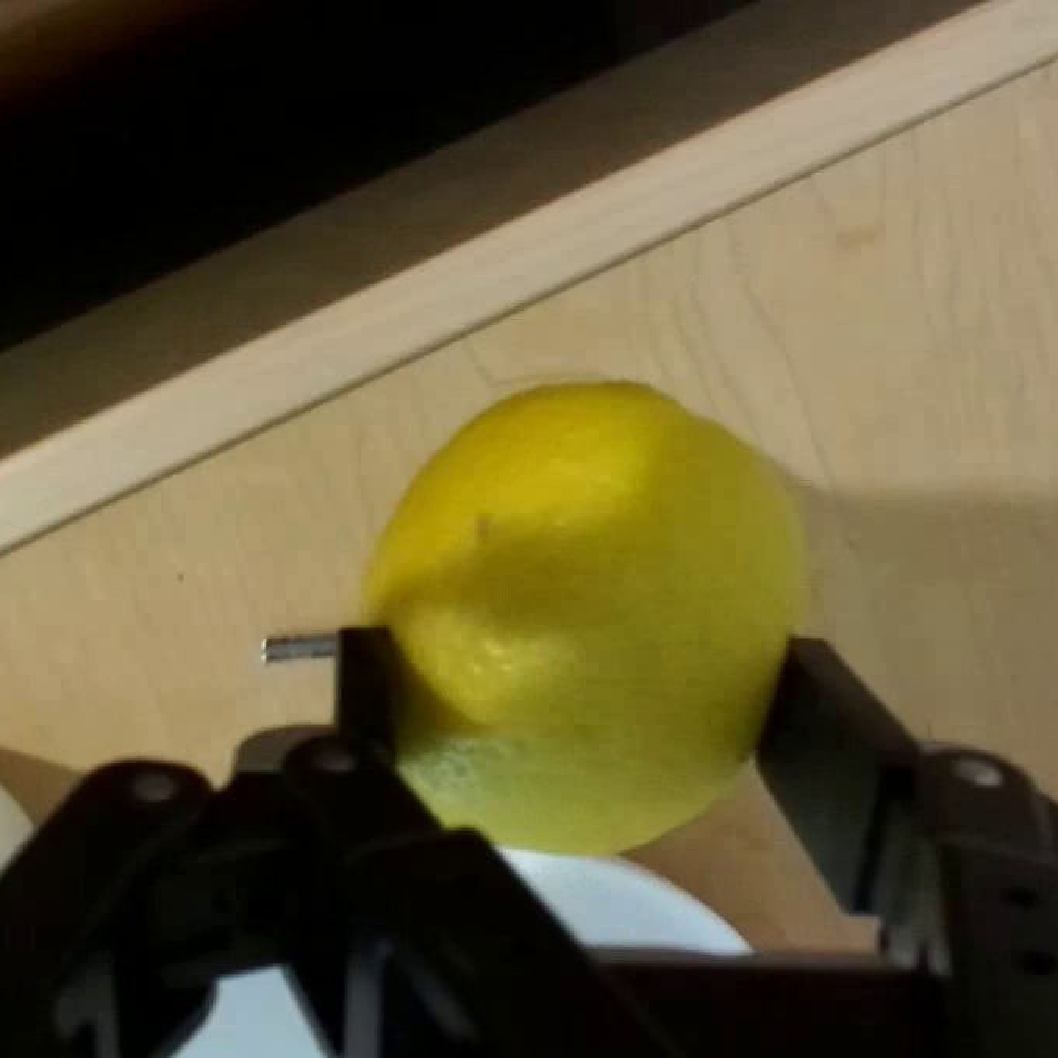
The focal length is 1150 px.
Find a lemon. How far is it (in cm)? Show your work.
Pixel: (583, 575)
Opposite edges: (375, 548), (773, 683)
Apparent span = √((773 - 375)² + (683 - 548)²) = 420 px
Real span ≈ 6.0 cm
Depth = focal length · real span / apparent span = 1150 · 6.0 / 420 = 16.4 cm
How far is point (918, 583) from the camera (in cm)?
31.4
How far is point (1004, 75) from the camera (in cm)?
26.7
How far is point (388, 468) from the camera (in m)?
0.27
